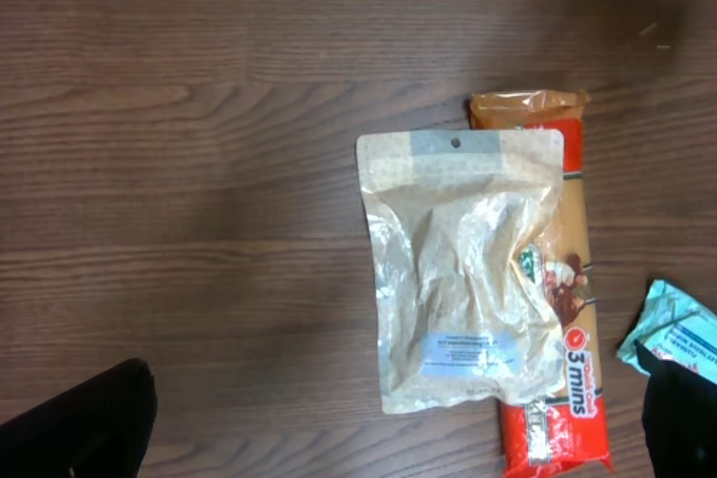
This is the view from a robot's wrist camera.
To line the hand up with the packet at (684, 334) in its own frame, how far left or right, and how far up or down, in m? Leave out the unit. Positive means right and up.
(0.251, -0.189)
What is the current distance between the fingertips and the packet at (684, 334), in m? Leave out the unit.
0.398
